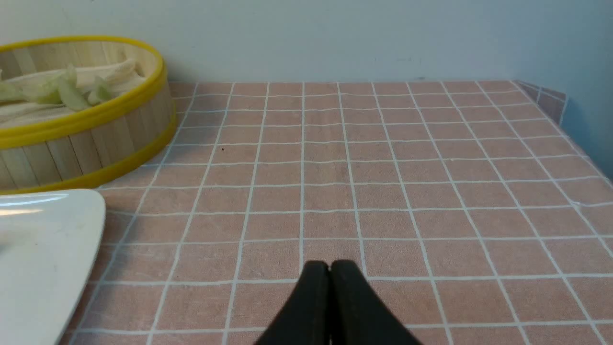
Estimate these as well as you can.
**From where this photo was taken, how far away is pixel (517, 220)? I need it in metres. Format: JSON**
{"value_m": 0.364}

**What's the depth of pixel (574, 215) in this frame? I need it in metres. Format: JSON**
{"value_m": 0.369}

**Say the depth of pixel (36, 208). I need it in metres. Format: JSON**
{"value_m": 0.357}

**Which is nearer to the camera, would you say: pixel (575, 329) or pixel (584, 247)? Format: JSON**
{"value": "pixel (575, 329)"}

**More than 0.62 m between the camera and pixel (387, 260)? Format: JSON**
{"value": false}

